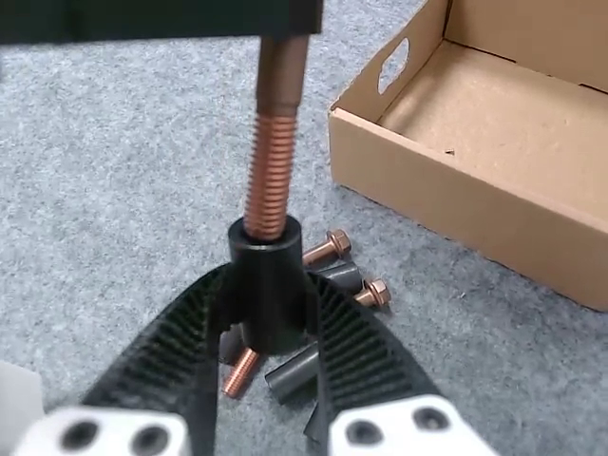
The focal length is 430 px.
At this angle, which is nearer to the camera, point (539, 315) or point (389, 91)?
point (539, 315)

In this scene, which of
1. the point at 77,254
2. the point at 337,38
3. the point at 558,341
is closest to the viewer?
the point at 558,341

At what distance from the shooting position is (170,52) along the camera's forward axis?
0.386 metres

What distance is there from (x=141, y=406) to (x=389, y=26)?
35.4 centimetres

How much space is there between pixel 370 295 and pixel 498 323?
0.069 meters

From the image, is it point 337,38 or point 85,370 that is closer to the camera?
point 85,370

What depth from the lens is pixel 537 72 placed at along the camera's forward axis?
0.314 meters

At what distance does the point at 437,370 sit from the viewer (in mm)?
224

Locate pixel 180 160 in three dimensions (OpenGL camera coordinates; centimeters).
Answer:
(-8.6, 4.6, -31.6)

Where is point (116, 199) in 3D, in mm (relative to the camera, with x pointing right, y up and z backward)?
(-129, 17, -307)

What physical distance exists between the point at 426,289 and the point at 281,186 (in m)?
0.163

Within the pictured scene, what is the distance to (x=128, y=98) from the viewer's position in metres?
0.361

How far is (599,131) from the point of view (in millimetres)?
281

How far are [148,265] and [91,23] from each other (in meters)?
0.222

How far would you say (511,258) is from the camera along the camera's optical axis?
240mm

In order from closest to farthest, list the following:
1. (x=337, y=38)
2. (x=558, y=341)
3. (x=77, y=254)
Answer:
(x=558, y=341) → (x=77, y=254) → (x=337, y=38)

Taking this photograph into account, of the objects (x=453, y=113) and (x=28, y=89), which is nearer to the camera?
(x=453, y=113)

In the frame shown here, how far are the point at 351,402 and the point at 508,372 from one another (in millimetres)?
171

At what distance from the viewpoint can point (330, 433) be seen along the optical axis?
0.253 feet

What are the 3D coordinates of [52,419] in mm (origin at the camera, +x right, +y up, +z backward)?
(-43, -35, -76)

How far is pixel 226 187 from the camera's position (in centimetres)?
29.9

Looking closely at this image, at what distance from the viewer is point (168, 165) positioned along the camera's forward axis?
315mm

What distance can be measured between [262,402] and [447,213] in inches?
5.65
